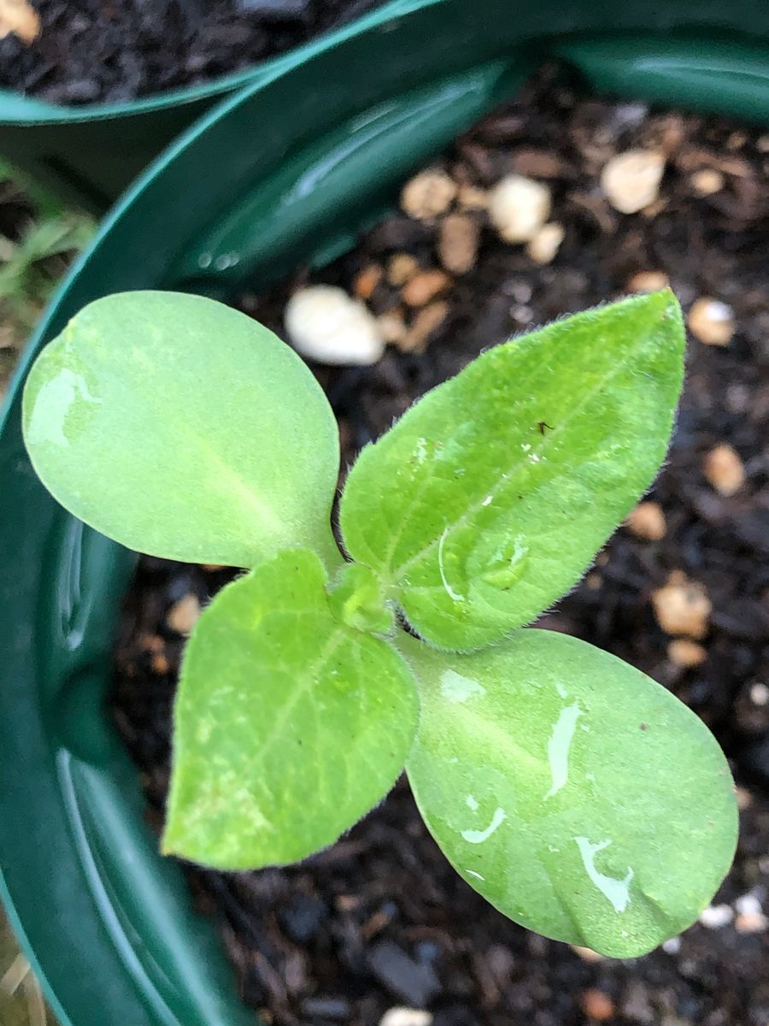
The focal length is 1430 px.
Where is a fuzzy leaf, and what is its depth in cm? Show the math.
Pixel: (518, 468)
Opposite edges: (391, 595), (678, 309)
Size in the image = √((678 - 391)² + (595 - 309)²) = 405 px
Actual size ≈ 3.3 cm
Depth = focal length · actual size / size in the image = 1430 · 3.3 / 405 = 11.7 cm
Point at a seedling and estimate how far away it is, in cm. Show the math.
Pixel: (429, 563)
Opposite edges: (85, 311), (711, 891)
Size in the image = √((711 - 85)² + (891 - 311)²) = 853 px
Actual size ≈ 7.5 cm
Depth = focal length · actual size / size in the image = 1430 · 7.5 / 853 = 12.6 cm
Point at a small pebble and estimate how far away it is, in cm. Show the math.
Pixel: (332, 327)
Opposite edges: (287, 303), (381, 353)
Size in the image = √((381 - 287)² + (353 - 303)²) = 106 px
Actual size ≈ 1.2 cm
Depth = focal length · actual size / size in the image = 1430 · 1.2 / 106 = 16.2 cm
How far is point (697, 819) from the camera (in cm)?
12.6
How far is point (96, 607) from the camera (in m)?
0.156
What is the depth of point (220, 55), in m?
0.173
